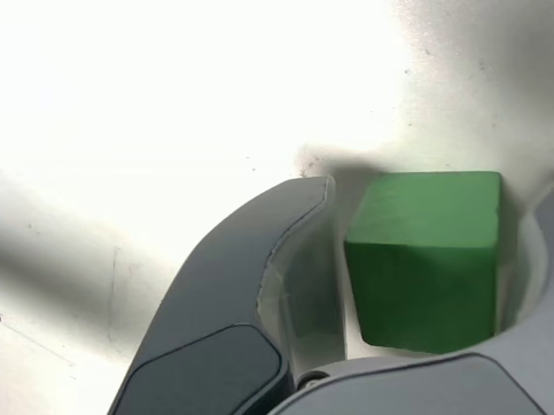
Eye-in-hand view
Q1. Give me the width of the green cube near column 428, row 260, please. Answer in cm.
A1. 3.9 cm.

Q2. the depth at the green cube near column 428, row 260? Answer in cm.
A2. 11.5 cm.

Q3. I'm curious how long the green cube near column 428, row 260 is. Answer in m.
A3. 0.055 m.

